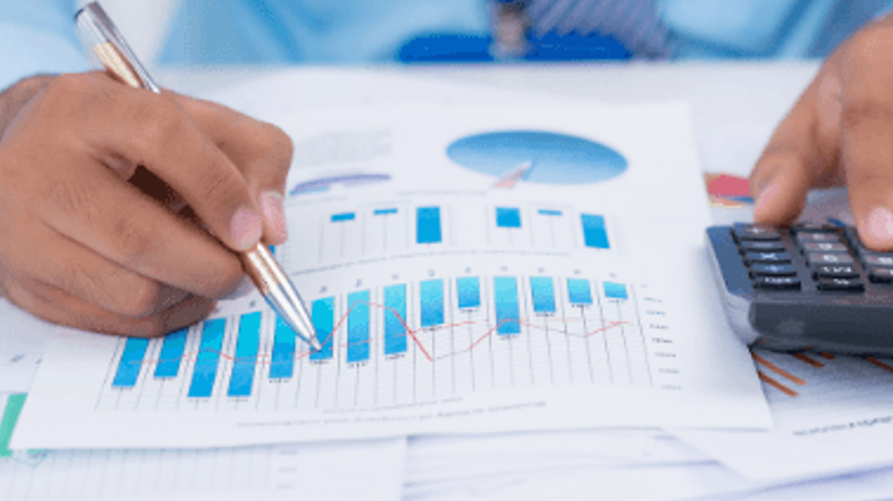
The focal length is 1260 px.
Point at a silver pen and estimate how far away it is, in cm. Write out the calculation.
Position in the image: (249, 258)
Endpoints: (83, 8), (317, 348)
Apparent size = √((317 - 83)² + (348 - 8)²) = 413 px
Real size ≈ 13.3 cm
Depth = focal length · real size / apparent size = 1260 · 13.3 / 413 = 40.6 cm
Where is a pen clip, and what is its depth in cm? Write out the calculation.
Position in the image: (114, 48)
Endpoints: (81, 8), (152, 90)
Apparent size = √((152 - 81)² + (90 - 8)²) = 108 px
Real size ≈ 3.5 cm
Depth = focal length · real size / apparent size = 1260 · 3.5 / 108 = 40.8 cm
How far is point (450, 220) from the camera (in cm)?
42.5
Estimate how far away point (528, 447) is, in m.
0.332
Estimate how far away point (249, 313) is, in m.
0.391
